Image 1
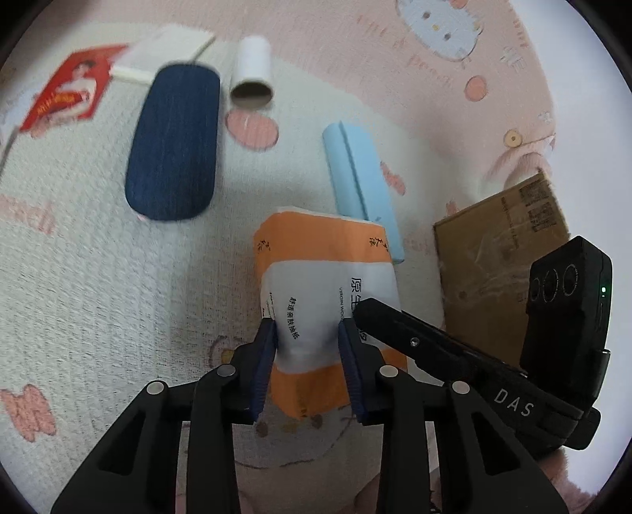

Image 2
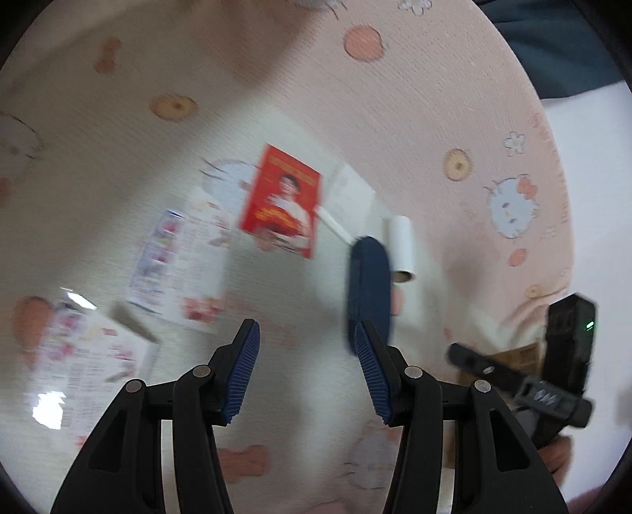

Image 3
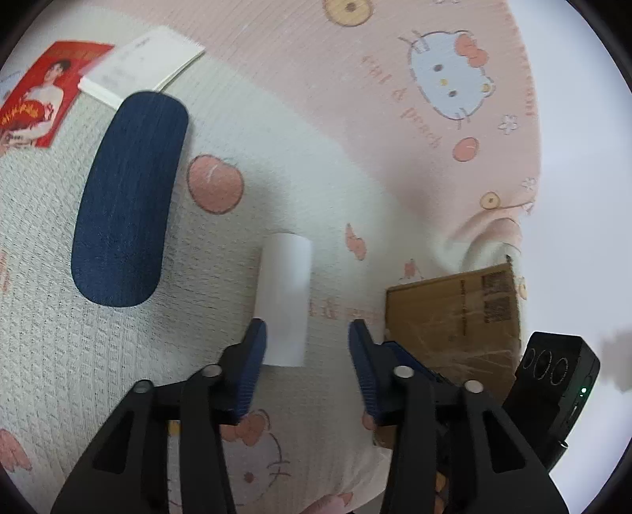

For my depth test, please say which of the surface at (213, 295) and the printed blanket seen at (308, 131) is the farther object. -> the printed blanket seen at (308, 131)
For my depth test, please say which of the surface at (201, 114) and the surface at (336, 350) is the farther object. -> the surface at (336, 350)
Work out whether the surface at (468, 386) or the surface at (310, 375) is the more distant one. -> the surface at (310, 375)
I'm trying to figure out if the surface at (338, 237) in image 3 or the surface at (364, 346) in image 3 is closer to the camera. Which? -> the surface at (364, 346) in image 3
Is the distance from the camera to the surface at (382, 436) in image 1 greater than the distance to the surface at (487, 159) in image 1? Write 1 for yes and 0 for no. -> 0
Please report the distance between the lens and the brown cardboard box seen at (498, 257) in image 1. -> 23.2cm
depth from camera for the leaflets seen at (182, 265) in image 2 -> 16.0cm
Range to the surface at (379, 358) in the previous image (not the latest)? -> 8.7cm
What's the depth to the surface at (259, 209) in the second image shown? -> 25.0cm
